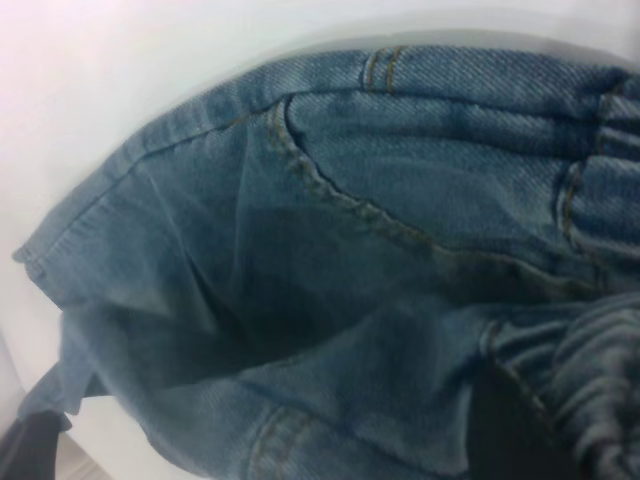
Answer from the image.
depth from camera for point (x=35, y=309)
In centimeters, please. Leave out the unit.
57
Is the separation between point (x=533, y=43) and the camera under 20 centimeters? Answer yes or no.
yes
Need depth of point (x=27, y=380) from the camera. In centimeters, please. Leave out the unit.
85
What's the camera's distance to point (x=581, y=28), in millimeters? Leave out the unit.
132
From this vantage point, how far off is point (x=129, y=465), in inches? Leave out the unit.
29
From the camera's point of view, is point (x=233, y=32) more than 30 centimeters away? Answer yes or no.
no
